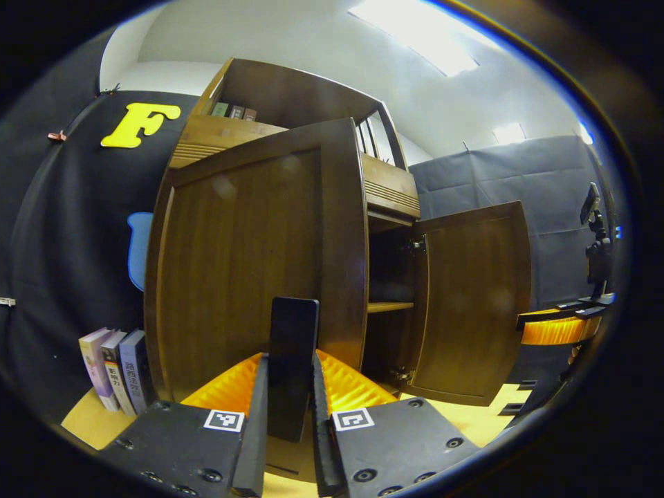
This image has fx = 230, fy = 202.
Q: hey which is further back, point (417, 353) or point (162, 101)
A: Point (162, 101).
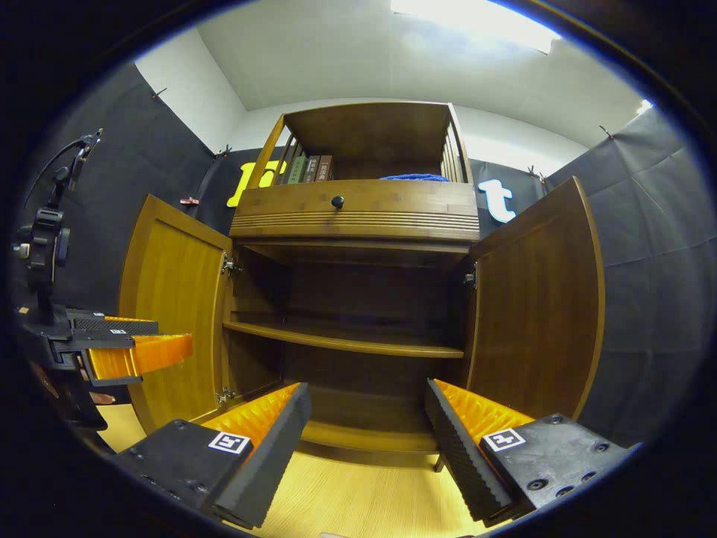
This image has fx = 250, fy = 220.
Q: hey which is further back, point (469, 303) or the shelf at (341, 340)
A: The shelf at (341, 340).
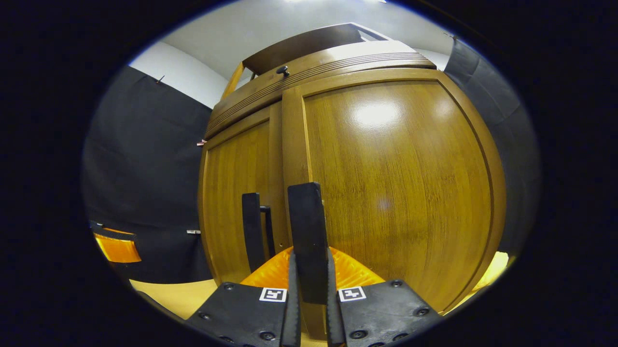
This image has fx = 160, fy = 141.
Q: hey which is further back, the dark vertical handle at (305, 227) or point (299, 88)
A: Point (299, 88).
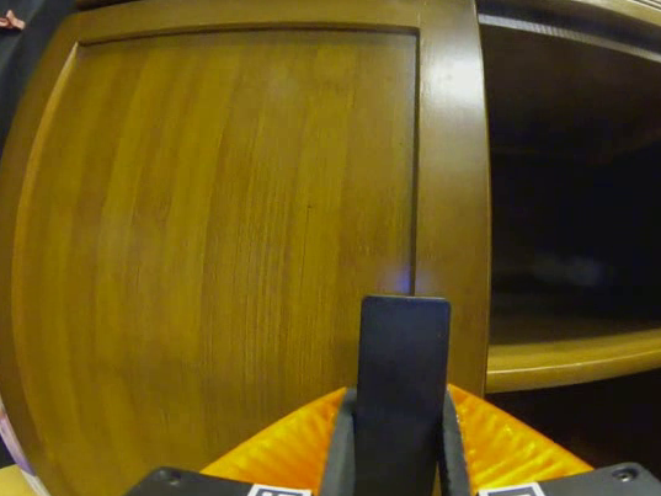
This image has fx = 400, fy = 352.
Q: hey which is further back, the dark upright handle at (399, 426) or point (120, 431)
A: Point (120, 431).
